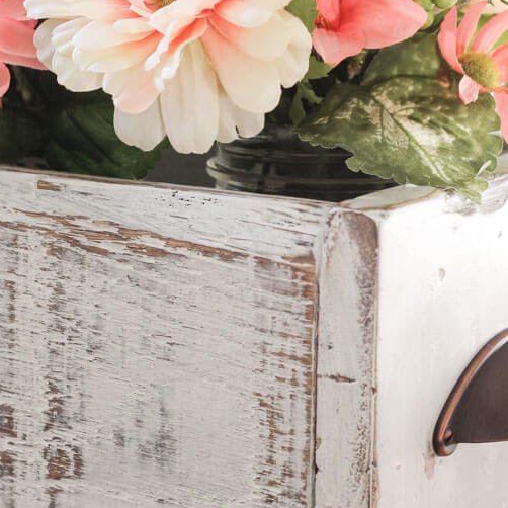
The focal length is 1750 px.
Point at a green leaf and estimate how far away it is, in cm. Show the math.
Pixel: (410, 133)
Opposite edges: (309, 115), (500, 150)
Span in pixels = √((500 - 309)² + (150 - 115)²) = 194 px
True span ≈ 6.8 cm
Depth = focal length · true span / span in pixels = 1750 · 6.8 / 194 = 61.3 cm
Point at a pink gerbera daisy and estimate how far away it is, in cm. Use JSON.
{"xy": [492, 66], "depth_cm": 63.3}
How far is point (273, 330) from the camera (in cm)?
60.1
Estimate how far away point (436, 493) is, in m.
0.621
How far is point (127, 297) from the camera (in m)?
0.626
